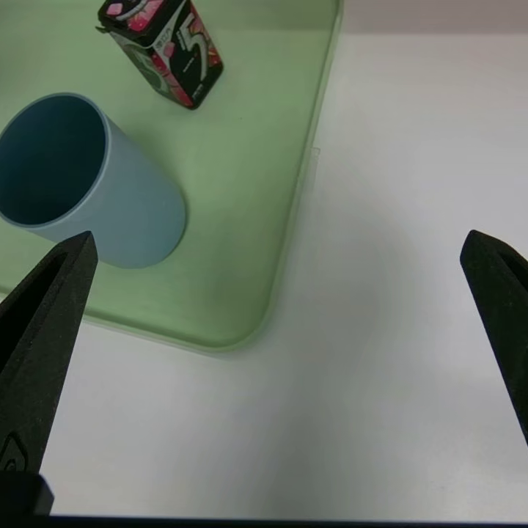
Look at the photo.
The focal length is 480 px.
If you stretched a string from the green tray at pixel <12, 50> straight to the cup at pixel <77, 182>, how long would it be?
A: 5.7 cm
B: 10.8 cm
C: 20.5 cm
D: 3.0 cm
C
The cup width?
A: 27.3 cm
B: 6.5 cm
C: 13.3 cm
B
From end to end, how long is the cup?
A: 27.0 cm
B: 7.3 cm
C: 17.4 cm
D: 11.3 cm
D
Camera-wise, the black gum box or the green tray, which is closer?
A: the green tray
B: the black gum box
B
